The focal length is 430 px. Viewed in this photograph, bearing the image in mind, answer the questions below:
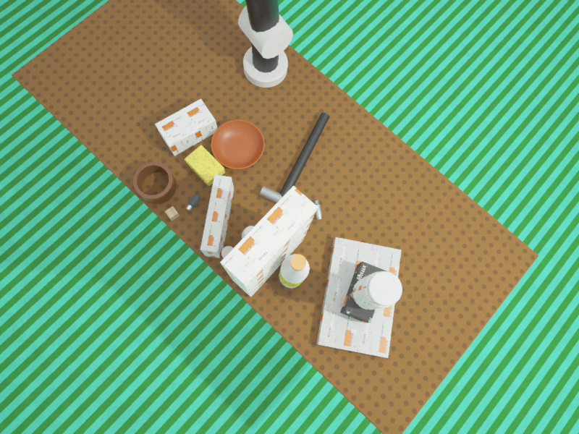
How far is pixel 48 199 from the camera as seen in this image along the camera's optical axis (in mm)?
1781

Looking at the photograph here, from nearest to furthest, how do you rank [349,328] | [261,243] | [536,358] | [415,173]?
[261,243], [349,328], [415,173], [536,358]

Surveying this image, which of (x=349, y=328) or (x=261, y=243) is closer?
(x=261, y=243)

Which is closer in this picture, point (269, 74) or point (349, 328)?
point (349, 328)

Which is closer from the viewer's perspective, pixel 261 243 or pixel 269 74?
pixel 261 243

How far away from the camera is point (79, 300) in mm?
1689

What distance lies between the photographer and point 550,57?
208.9 cm

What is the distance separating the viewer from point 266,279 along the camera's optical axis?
3.373 ft

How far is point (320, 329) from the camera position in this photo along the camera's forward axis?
0.992 metres

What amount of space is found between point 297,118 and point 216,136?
22.2 centimetres

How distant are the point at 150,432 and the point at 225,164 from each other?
111.8 cm

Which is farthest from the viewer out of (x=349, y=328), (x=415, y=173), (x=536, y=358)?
(x=536, y=358)

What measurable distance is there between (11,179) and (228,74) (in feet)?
3.937

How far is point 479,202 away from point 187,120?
137.6 cm

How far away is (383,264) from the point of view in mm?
1031

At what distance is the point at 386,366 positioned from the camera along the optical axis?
1003mm

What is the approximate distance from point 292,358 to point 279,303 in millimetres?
742

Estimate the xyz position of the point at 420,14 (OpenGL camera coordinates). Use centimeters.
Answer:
(64.6, 99.5, -210.8)

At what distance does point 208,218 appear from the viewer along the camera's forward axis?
973 millimetres

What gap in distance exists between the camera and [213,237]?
96.4cm

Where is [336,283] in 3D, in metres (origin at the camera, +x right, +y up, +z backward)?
(0.112, -0.158, -1.013)

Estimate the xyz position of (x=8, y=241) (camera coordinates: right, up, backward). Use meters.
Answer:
(-1.134, -0.101, -1.729)

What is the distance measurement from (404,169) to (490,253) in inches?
11.91
